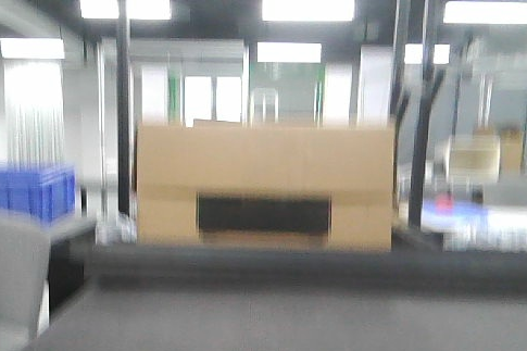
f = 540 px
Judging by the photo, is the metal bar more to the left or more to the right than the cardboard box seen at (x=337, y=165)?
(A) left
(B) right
A

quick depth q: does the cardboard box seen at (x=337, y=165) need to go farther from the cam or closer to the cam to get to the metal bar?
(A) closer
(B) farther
B

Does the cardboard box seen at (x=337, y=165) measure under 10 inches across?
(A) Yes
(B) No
A

